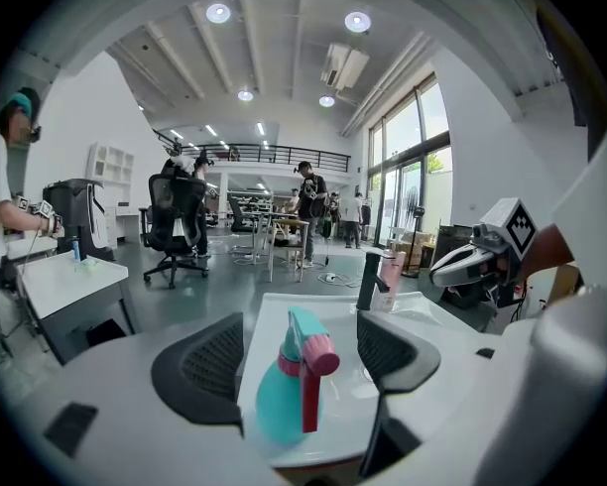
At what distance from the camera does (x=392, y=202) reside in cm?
408.1

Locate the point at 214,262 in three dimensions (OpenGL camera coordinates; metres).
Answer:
(-1.299, -0.286, -2.015)

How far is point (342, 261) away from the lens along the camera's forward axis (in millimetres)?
2791

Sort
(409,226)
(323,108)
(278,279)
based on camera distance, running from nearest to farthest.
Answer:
(278,279) → (409,226) → (323,108)

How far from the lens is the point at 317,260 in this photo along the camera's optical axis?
269.8 cm

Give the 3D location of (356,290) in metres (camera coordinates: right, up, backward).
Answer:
(0.609, -0.544, -1.639)

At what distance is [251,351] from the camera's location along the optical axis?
0.826ft

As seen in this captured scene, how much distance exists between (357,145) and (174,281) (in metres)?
7.155

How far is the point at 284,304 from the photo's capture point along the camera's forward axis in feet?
1.418

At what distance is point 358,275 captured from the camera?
211.6 centimetres

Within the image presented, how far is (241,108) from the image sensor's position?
5012mm

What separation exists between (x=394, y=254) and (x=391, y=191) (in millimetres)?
4700

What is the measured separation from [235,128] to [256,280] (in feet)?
25.400

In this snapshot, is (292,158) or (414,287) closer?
(414,287)

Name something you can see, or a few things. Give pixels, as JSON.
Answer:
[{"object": "spray bottle", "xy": [289, 386]}]

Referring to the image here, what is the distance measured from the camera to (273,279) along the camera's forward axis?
1730mm

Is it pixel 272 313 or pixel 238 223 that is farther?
pixel 238 223

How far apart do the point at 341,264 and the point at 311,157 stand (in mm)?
5222
